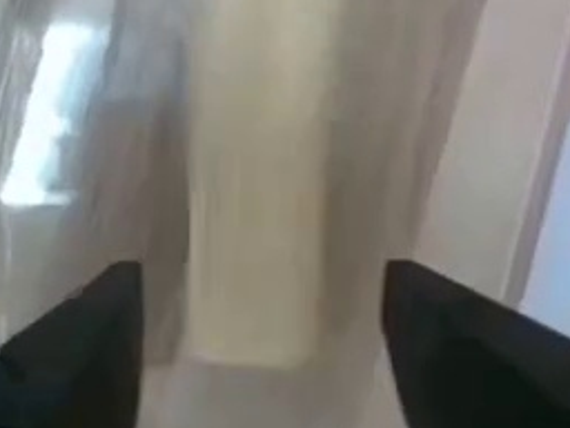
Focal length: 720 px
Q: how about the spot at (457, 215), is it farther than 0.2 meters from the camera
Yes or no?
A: no
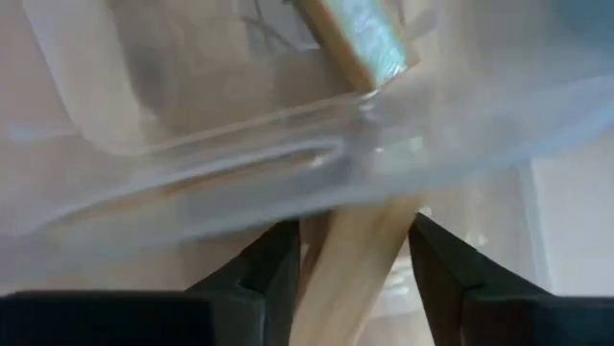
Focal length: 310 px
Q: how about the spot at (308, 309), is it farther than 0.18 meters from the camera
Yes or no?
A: no
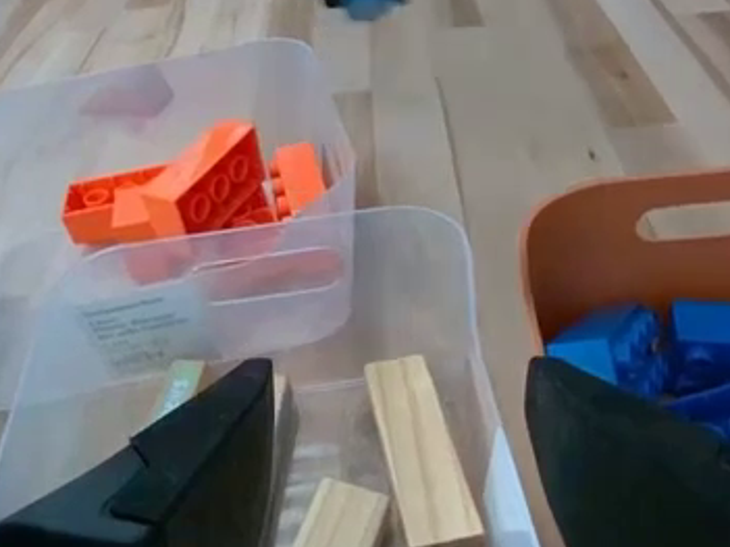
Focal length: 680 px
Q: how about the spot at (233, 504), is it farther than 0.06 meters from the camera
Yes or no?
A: yes
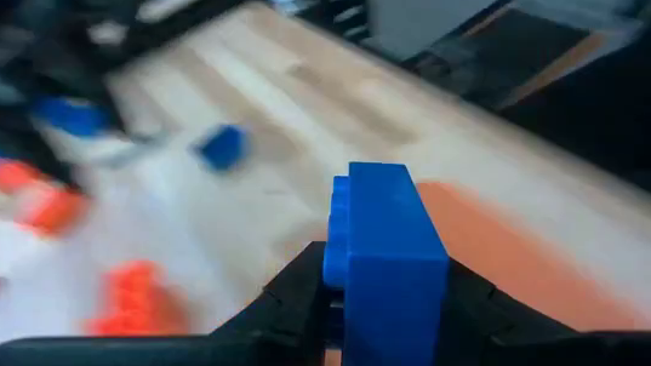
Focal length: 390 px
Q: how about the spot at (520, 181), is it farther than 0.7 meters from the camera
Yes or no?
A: no
